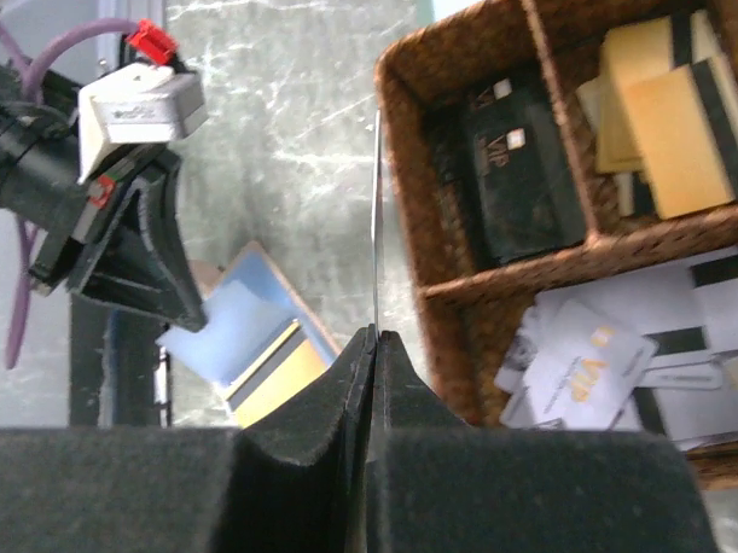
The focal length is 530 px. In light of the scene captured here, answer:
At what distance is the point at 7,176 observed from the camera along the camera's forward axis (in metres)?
0.294

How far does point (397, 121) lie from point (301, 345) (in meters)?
0.180

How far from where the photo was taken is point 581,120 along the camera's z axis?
1.069 feet

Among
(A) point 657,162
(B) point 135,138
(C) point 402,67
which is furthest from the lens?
(C) point 402,67

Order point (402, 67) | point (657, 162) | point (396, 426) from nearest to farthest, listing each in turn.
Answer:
1. point (396, 426)
2. point (657, 162)
3. point (402, 67)

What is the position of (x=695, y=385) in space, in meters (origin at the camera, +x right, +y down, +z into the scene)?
(0.174, 0.058, 0.268)

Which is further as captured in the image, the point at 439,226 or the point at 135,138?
the point at 439,226

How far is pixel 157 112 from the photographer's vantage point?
25.5 cm

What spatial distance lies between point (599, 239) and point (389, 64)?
16.6cm

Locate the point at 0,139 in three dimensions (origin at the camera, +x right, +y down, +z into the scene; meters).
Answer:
(-0.197, -0.074, 0.290)

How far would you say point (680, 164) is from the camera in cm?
28.9

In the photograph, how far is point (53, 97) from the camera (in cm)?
38.9

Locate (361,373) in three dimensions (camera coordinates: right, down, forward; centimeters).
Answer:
(-0.1, 2.0, 10.8)

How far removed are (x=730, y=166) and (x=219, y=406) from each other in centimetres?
38.9

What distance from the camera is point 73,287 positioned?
1.086ft

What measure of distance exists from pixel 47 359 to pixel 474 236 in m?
0.438

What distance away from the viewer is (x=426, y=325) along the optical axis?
272 millimetres

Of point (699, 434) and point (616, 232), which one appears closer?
point (699, 434)

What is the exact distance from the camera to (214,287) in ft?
1.466

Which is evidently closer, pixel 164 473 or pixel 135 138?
pixel 164 473

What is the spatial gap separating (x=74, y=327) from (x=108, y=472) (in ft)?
1.810

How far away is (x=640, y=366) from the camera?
27.9cm

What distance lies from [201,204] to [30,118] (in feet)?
0.581
